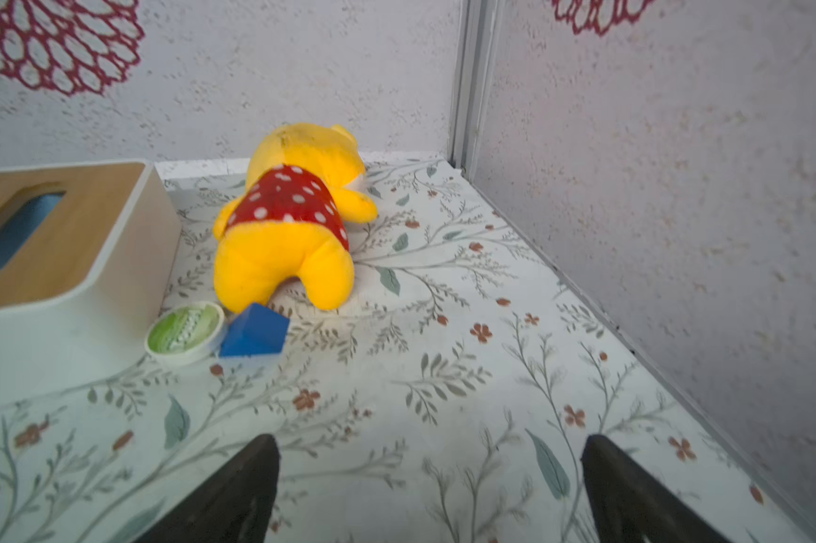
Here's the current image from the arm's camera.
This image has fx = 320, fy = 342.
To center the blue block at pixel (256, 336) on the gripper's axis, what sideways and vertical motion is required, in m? left 0.122 m, down 0.043 m
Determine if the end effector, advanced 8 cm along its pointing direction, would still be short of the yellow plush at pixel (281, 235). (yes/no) yes
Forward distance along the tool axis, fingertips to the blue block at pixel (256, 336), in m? 0.112 m
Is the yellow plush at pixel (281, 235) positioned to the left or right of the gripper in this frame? left
